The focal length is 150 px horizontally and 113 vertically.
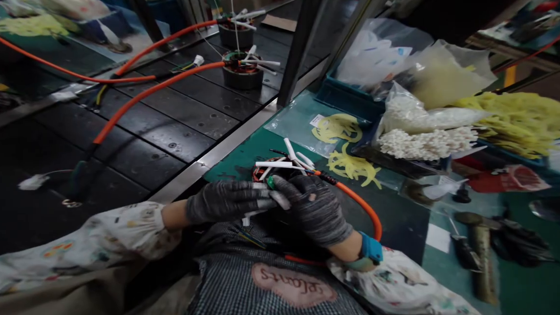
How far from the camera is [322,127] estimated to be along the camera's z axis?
45.9 cm

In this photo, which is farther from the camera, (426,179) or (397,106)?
(426,179)

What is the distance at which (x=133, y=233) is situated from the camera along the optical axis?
0.604 feet

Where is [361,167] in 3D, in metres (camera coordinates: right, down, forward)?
(0.207, 0.035, 0.415)

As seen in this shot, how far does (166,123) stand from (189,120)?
0.185 feet

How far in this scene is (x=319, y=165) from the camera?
0.40 metres

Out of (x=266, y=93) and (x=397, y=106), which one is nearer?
(x=397, y=106)

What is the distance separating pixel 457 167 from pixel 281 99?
1.774 feet

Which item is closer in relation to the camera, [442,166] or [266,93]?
[442,166]

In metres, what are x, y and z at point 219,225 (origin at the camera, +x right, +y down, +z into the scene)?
(-0.163, 0.245, 0.387)

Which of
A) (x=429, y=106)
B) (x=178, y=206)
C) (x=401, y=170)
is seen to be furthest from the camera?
(x=401, y=170)

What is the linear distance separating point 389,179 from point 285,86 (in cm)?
40.8

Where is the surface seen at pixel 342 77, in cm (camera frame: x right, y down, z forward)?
(15.8, -27.3, 43.2)

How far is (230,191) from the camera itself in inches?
8.41

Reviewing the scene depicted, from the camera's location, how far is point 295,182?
0.759 ft

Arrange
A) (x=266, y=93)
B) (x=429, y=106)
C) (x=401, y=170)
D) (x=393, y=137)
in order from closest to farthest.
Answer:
(x=393, y=137)
(x=429, y=106)
(x=401, y=170)
(x=266, y=93)

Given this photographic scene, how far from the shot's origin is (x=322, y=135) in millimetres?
443

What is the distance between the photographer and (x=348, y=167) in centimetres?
40.7

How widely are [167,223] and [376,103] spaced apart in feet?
1.92

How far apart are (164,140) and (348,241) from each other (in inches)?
17.87

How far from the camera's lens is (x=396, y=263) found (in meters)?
0.22

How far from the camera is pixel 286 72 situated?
0.36 meters

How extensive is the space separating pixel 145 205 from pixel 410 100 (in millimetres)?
529
